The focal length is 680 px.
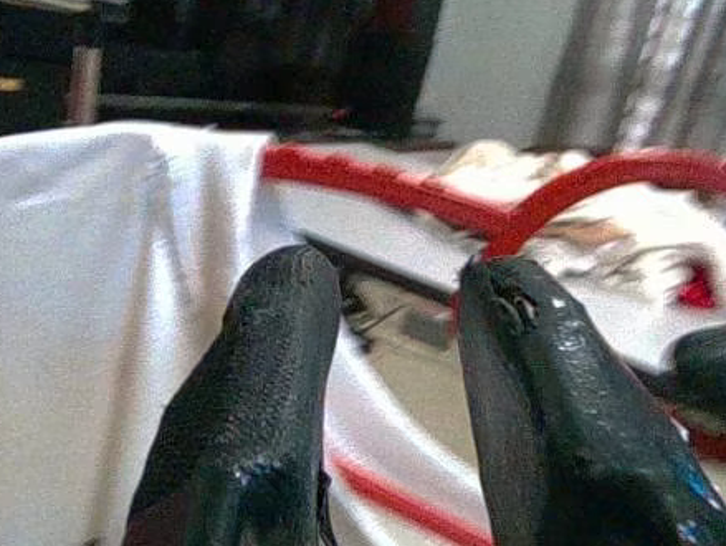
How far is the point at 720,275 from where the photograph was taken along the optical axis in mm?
815

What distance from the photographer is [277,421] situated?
0.064 metres

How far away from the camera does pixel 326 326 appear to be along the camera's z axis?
3.17 inches

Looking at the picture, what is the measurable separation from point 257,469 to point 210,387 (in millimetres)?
12

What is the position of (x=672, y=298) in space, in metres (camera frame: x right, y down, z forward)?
(0.366, 0.030, 0.811)

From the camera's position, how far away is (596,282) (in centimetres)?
82.2

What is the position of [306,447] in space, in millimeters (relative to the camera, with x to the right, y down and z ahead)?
(-5, 16, 63)

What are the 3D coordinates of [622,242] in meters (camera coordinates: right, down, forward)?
(0.315, -0.037, 0.827)

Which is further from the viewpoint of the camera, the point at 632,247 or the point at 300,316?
the point at 632,247

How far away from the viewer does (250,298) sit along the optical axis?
3.15 inches

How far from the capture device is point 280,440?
0.204ft

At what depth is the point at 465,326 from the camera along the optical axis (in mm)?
91

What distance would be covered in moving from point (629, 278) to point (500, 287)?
2.624 feet

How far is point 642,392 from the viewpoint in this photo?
2.72 inches

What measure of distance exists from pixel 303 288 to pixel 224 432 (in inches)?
0.96

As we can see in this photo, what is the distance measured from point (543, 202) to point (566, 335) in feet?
0.309

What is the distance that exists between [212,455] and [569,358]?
0.037 m

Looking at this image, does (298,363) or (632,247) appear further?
(632,247)

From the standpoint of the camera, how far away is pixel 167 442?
0.065m
